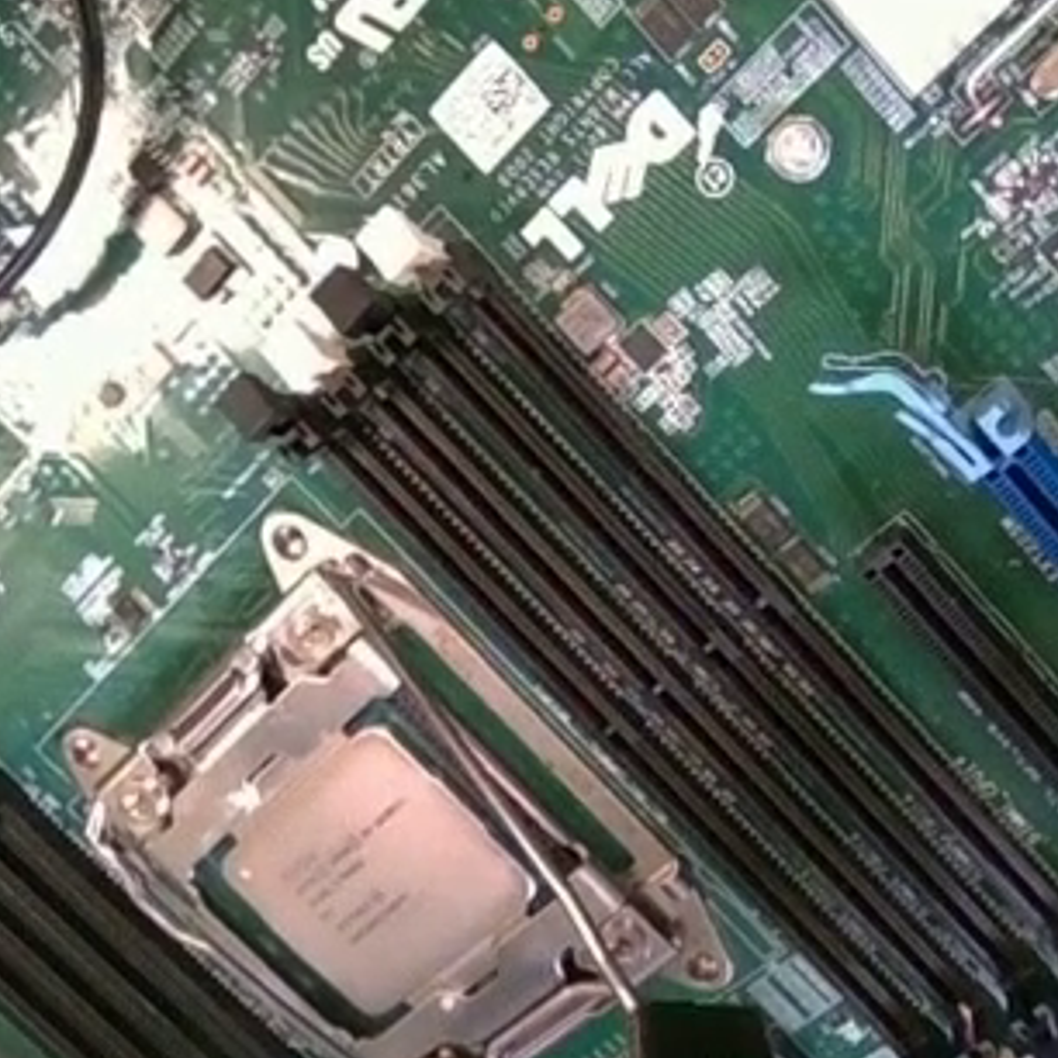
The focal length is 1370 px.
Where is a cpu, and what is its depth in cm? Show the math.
Position in the image: (357, 862)
Edges: (285, 785), (459, 959)
Span in pixels = √((459 - 285)² + (959 - 785)²) = 246 px
Physical span ≈ 4.0 cm
Distance from the camera = focal length × physical span / span in pixels = 1370 × 4.0 / 246 = 22.3 cm
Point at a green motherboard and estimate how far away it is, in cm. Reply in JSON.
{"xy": [634, 278], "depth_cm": 18.8}
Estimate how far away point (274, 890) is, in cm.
22.7
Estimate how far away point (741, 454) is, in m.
0.194
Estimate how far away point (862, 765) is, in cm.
20.7
